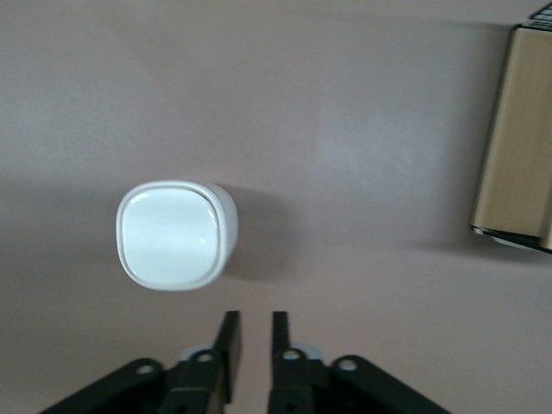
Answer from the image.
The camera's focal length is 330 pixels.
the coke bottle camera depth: Not in this picture
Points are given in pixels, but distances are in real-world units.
Euclidean distance the point at 370,262 to the point at 120,140: 17.0 inches
Distance (the point at 203,14, the wooden box at 517,139): 19.1 inches
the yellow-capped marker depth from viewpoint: Not in frame
